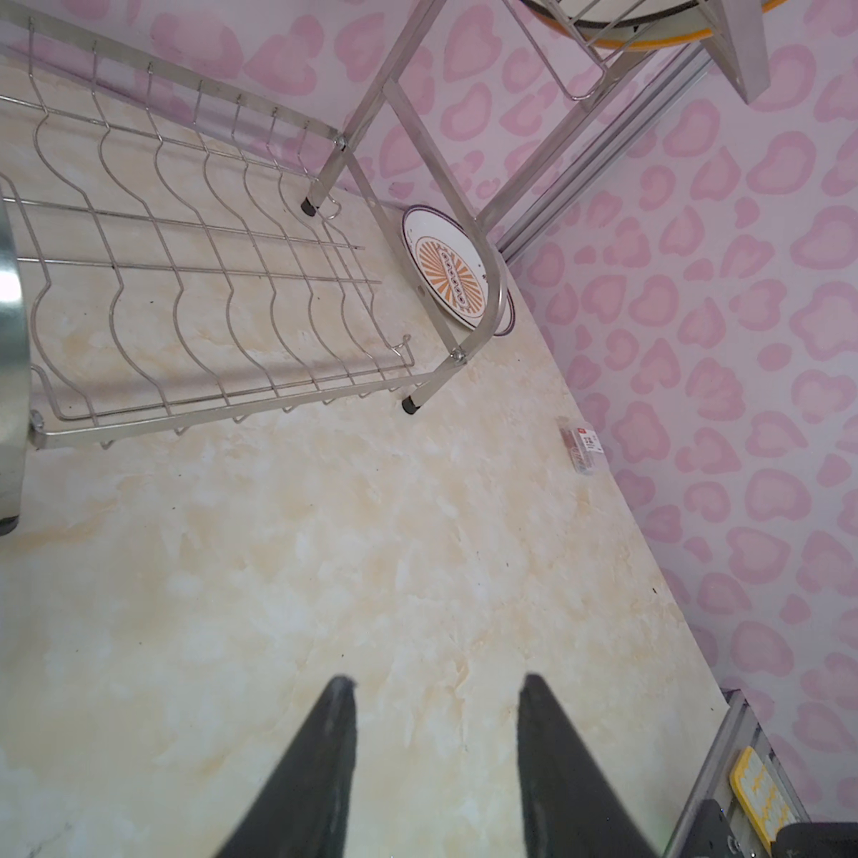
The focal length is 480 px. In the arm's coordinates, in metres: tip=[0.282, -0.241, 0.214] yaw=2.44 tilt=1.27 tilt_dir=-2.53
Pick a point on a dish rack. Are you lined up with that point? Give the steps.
Dish rack: pixel (234, 252)
Spot straight below the gripper: (132, 800)
Error right in the image ≈ -0.053 m (measured parallel to the ground, though from here the point appears right of the landing spot)
Error up in the image ≈ 0.353 m
Image right, in the arm's axes = (cos(yaw), sin(yaw)) = (cos(2.44), sin(2.44)) = (-0.764, 0.645)
Image up, in the arm's axes = (-sin(yaw), cos(yaw)) = (-0.645, -0.764)
Move = error right · image right + error up · image up = -0.053 · (-0.764, 0.645) + 0.353 · (-0.645, -0.764) = (-0.187, -0.304) m
Goal = tip + move = (0.282, -0.241) + (-0.187, -0.304) = (0.095, -0.545) m
Distance to move = √((-0.187)² + (-0.304)²) = 0.357 m
Lined up (within 0.02 m)? 0.357 ≥ 0.02, so no
